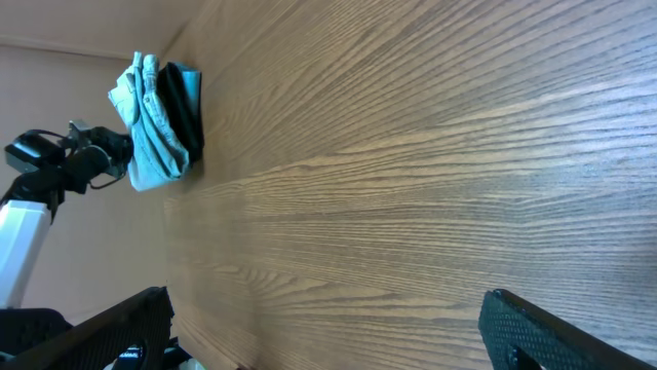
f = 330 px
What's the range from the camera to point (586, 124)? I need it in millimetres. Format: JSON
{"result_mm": 222}
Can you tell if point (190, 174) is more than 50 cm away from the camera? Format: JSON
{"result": true}
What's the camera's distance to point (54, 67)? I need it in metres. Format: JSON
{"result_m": 0.847}
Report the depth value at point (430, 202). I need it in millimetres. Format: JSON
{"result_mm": 315}
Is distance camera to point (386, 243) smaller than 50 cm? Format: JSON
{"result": true}
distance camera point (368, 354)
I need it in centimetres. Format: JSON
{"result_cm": 39.0}
